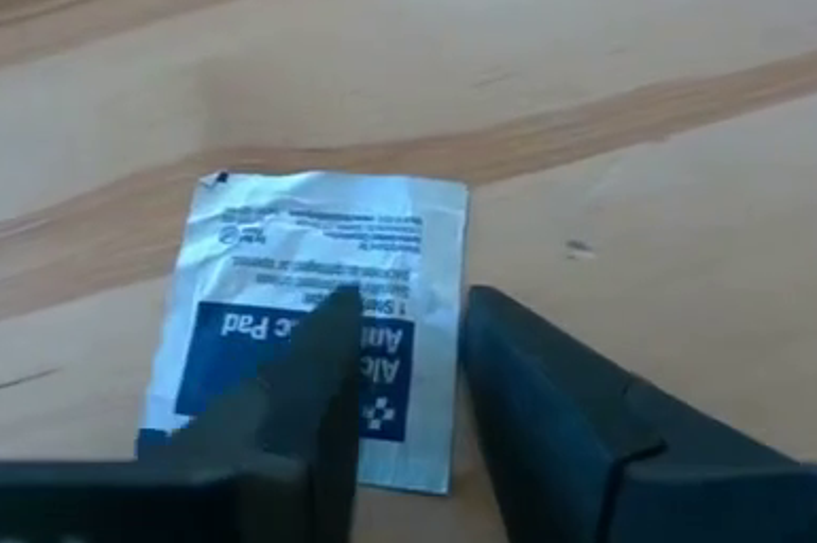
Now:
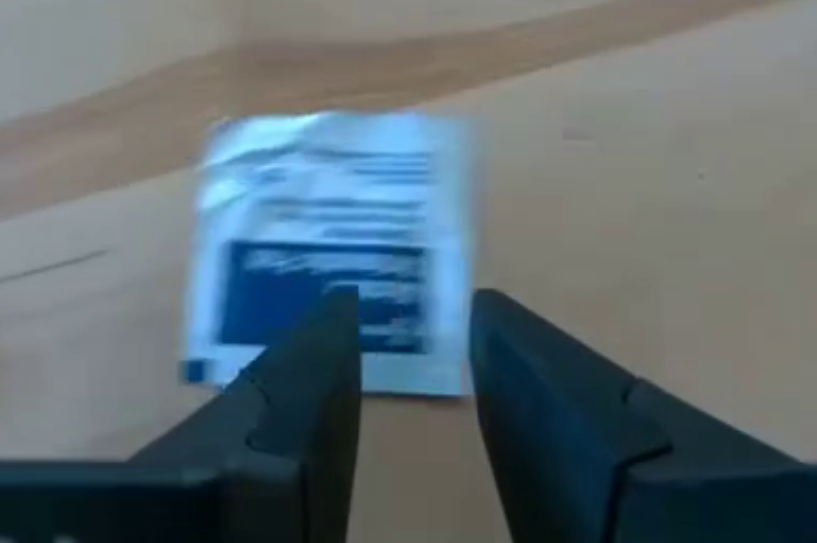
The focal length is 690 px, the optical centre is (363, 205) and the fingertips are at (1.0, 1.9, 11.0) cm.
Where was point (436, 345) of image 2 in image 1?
[424, 433]
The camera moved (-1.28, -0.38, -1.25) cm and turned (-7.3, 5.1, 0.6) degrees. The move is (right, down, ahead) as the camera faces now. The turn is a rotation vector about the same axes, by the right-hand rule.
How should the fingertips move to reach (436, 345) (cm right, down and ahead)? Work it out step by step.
In image 1: (424, 433)
Lens distortion: small
Corrected for the turn = (424, 433) rotated by (7.3, -5.1, -0.6) degrees = (363, 338)
Disparity in x = 363 - 436 = -73 px
Pixels from centre = 363 - 363 = 0 px
Depth = (focal length × move right - pixels from centre × move ahead) / disparity = (690 × (-1.28) - 0 × (-1.25)) / (-73) = (-883.2 - 0) / (-73) = -883.2 / (-73) = 12.1 cm
Right of the camera = (x - centre x) × depth / focal length = (436 - 363) × 12.1 / 690 = 1.3 cm
Down from the camera = (y - centre y) × depth / focal length = (345 - 205) × 12.1 / 690 = 2.5 cm
Offset = (right, down, depth) - fingertips = (1.3, 2.5, 12.1) - (1.0, 1.9, 11.0) = (0.3, 0.6, 1.1) cm
Would closing now pinch that exact spot? maybe
